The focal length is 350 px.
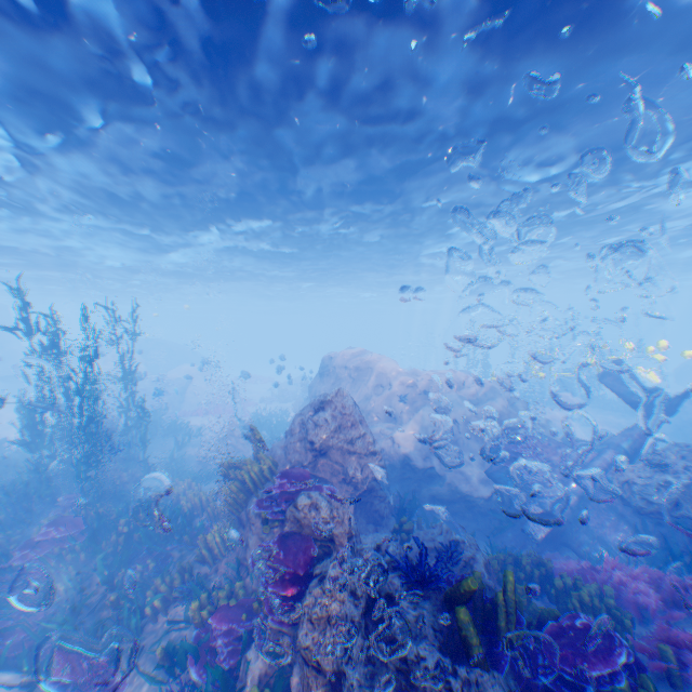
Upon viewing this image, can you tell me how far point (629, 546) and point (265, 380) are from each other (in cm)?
3847

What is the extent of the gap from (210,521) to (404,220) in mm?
16921

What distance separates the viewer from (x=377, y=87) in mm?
8969

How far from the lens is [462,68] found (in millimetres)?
8430

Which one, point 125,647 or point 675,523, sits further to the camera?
point 675,523

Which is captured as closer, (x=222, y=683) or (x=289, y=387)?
(x=222, y=683)

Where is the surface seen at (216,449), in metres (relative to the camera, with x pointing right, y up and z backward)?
(-7.03, -5.61, -18.81)

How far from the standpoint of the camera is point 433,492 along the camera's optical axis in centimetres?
1282

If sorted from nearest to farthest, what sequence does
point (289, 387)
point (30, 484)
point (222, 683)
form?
point (222, 683), point (30, 484), point (289, 387)

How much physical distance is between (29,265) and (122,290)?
47.2ft

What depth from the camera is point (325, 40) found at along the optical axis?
7.52 m

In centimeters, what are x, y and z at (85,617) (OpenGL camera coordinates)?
(-610, -638, -812)

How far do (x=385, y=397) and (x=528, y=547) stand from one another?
8.17 metres

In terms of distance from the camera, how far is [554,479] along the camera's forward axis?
39.1 feet

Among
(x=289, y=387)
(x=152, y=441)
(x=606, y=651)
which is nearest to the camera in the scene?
(x=606, y=651)

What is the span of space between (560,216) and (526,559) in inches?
737

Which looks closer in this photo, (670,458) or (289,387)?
(670,458)

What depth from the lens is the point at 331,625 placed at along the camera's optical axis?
412cm

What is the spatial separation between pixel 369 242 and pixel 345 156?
11580 mm

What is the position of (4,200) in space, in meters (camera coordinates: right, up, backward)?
(-15.07, 6.42, -15.28)

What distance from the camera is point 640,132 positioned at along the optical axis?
11383 mm

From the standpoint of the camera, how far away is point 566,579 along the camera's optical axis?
22.9 ft

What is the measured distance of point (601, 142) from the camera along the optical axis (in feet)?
39.1
